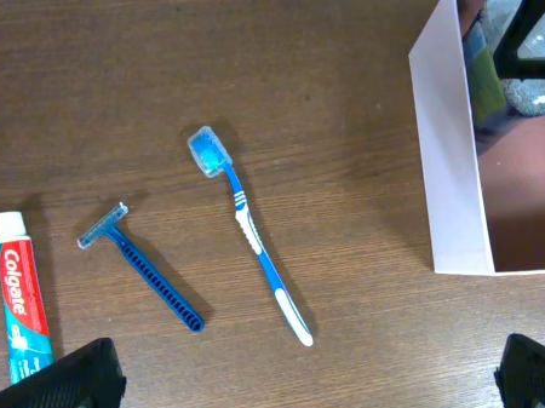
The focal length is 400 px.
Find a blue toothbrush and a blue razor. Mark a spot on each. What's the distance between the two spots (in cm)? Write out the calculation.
Blue toothbrush: pixel (208, 151), depth ≈ 30.9 cm
Blue razor: pixel (103, 229), depth ≈ 30.0 cm
Difference in the image plane ≈ 10.0 cm
Depth difference = 30.9 - 30.0 = 0.9 cm
Total distance = sqrt(difference in the image plane^2 + depth difference^2) = sqrt(10.0^2 + 0.9^2) = 10.0 cm
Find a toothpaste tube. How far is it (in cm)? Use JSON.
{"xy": [30, 355], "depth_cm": 28.2}
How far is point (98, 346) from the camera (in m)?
0.087
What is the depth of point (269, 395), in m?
0.301
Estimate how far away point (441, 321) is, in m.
0.316
